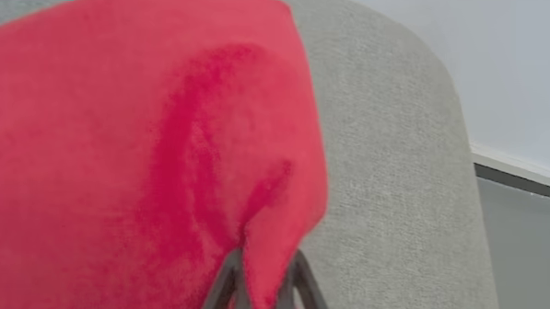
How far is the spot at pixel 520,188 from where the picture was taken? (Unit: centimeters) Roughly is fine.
About 89 cm
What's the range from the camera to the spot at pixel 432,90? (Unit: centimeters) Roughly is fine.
About 38 cm
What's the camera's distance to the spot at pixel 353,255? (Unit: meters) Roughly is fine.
About 0.25 m
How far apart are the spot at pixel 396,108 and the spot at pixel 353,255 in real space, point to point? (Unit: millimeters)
About 130 mm
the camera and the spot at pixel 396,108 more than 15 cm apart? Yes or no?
Yes
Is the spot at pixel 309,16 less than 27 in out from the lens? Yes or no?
Yes
